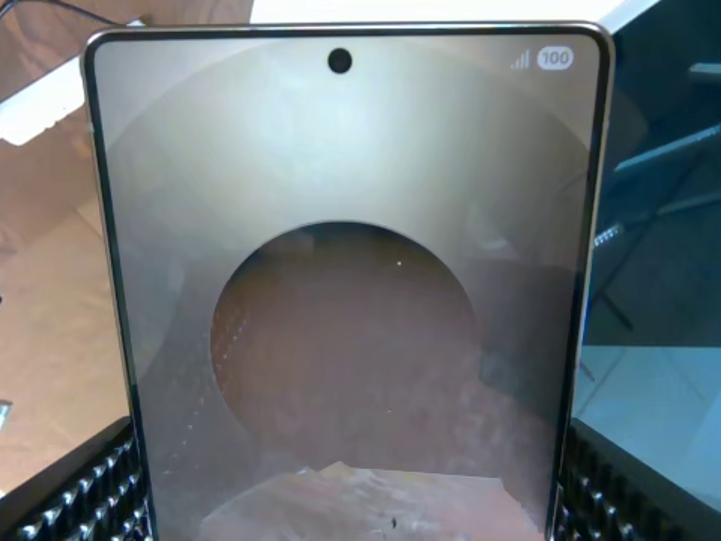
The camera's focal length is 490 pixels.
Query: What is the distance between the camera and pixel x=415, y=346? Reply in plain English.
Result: In camera coordinates, pixel x=415, y=346 has a depth of 0.081 meters.
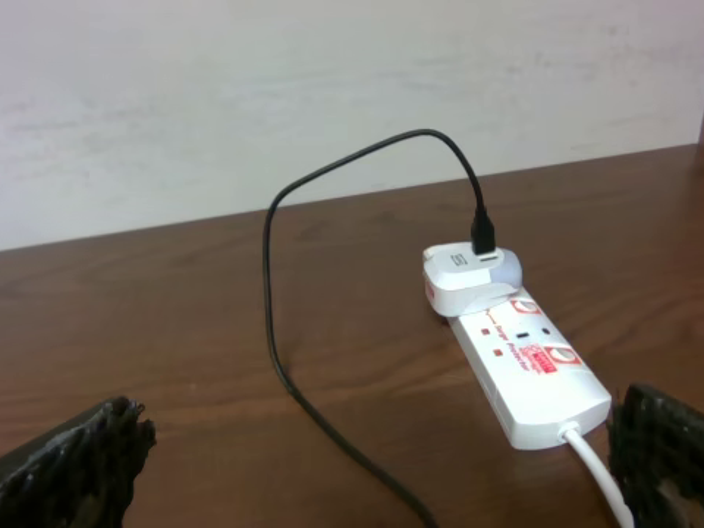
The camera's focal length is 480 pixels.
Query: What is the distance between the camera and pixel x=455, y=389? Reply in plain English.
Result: In camera coordinates, pixel x=455, y=389 has a depth of 0.316 meters.
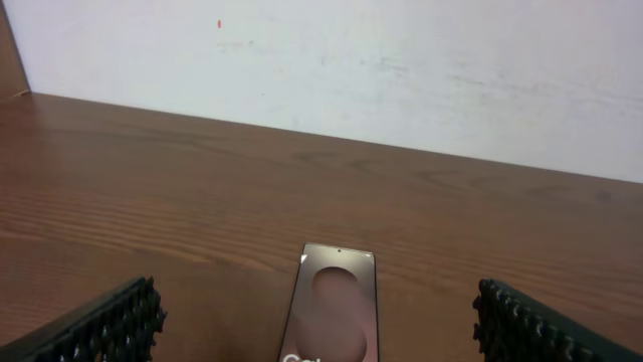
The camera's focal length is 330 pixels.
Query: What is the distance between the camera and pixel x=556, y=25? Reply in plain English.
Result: In camera coordinates, pixel x=556, y=25 has a depth of 0.506 meters.
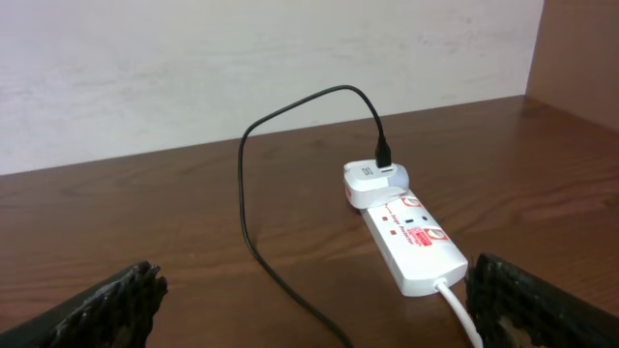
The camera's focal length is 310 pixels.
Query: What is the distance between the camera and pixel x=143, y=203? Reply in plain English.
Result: In camera coordinates, pixel x=143, y=203 has a depth of 0.444 meters.
